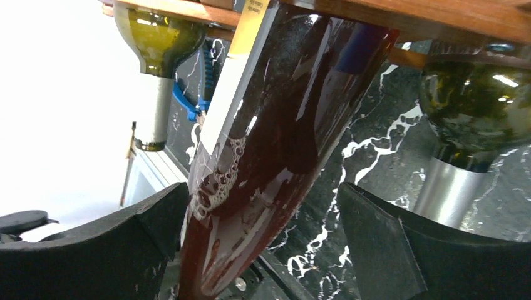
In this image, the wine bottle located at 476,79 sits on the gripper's right.
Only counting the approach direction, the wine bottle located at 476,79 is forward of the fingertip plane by 34 millimetres.
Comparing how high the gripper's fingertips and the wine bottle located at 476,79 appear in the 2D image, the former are lower.
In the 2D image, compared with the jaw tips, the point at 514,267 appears lower.
